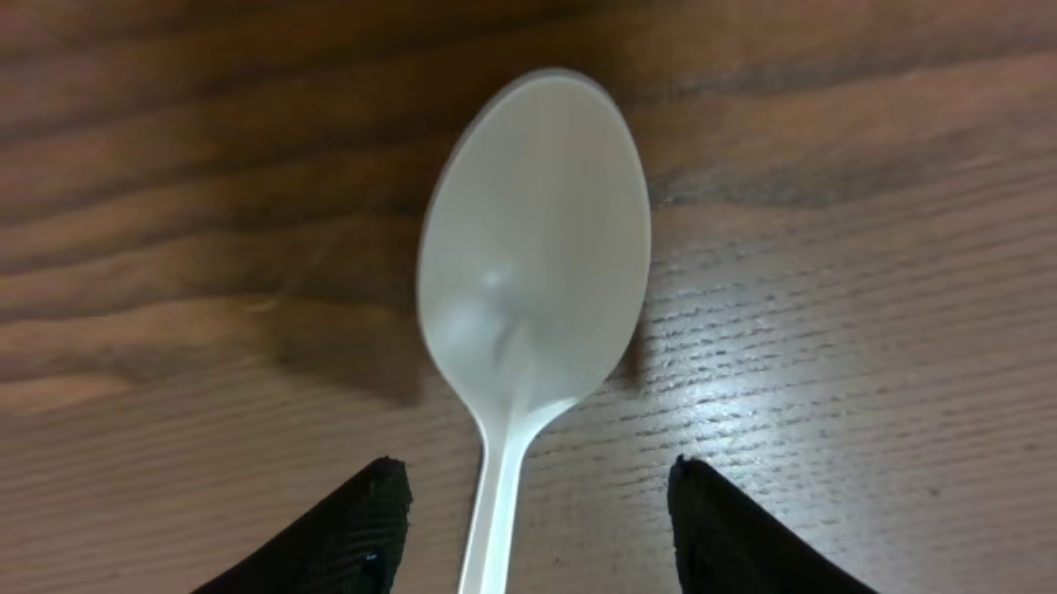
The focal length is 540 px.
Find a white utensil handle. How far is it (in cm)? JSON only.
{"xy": [486, 563], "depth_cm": 12.4}
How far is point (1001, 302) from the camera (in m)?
0.100
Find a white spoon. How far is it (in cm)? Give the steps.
Location: (534, 258)
Edge pixels: (423, 332), (631, 332)
Size in the image = 631 − 423 = 208 px
Physical size ≈ 3.8 cm
Distance = focal length × physical size / size in the image = 540 × 3.8 / 208 = 9.9 cm
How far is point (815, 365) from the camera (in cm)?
10.6
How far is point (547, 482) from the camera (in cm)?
11.8
